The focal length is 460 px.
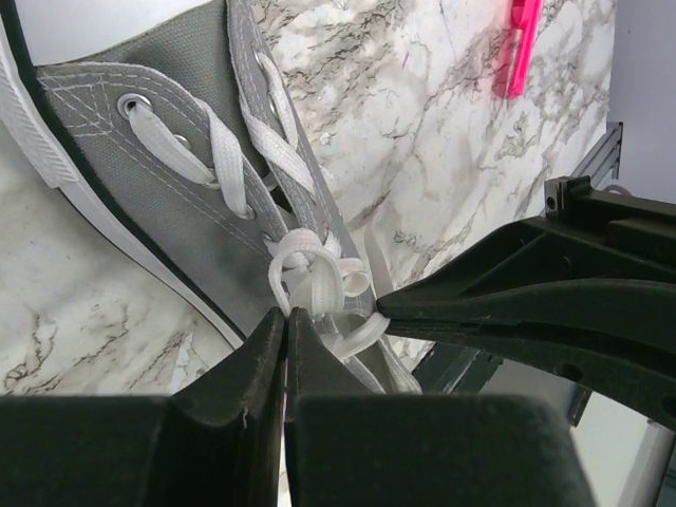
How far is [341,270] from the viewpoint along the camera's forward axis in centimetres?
16.3

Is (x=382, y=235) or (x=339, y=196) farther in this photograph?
(x=382, y=235)

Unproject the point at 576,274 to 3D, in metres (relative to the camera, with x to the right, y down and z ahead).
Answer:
(0.093, 0.008, 0.184)

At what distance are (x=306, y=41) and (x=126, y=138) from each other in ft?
0.399

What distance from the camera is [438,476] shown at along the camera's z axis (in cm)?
3.0

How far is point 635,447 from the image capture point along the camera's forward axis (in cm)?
219.7

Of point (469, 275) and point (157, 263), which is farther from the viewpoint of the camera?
point (469, 275)

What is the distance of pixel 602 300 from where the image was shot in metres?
0.156

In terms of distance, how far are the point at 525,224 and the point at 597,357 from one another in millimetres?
69

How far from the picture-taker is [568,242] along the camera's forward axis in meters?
0.186

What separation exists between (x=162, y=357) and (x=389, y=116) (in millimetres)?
190

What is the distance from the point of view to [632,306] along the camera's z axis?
150 millimetres

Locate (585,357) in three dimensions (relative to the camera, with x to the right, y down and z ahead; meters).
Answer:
(0.088, 0.037, 0.167)

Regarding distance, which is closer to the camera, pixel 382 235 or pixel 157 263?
pixel 157 263

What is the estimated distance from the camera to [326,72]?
9.29 inches

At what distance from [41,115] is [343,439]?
0.132m

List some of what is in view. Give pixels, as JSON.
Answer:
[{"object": "white lace", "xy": [314, 283]}]

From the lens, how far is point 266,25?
202mm
